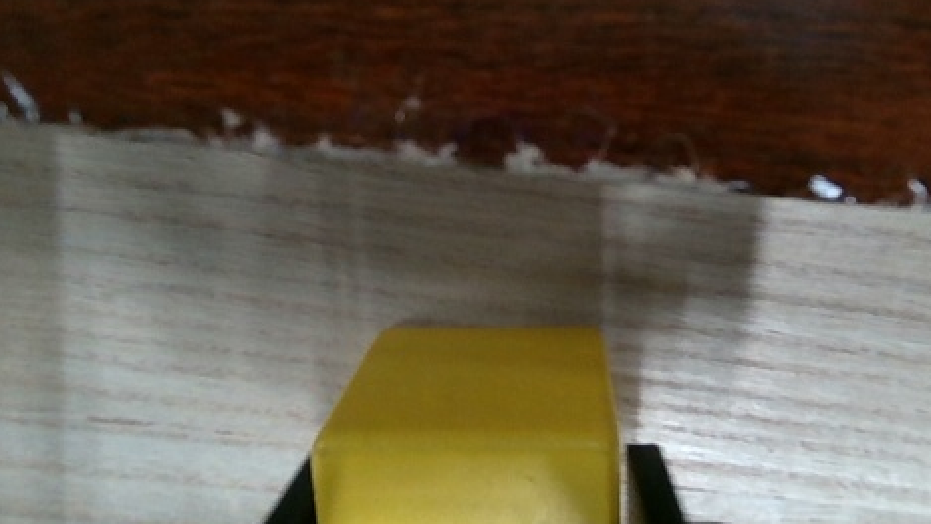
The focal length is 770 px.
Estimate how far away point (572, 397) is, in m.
0.137
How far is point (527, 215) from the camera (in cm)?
16.5
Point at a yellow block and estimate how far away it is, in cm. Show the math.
Position in the image: (467, 453)
Edge pixels: (316, 500), (618, 500)
Apparent size = 618 - 316 = 302 px
True size ~ 4.9 cm
Depth = focal length * true size / apparent size = 770 * 4.9 / 302 = 12.5 cm
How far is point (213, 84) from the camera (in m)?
0.074
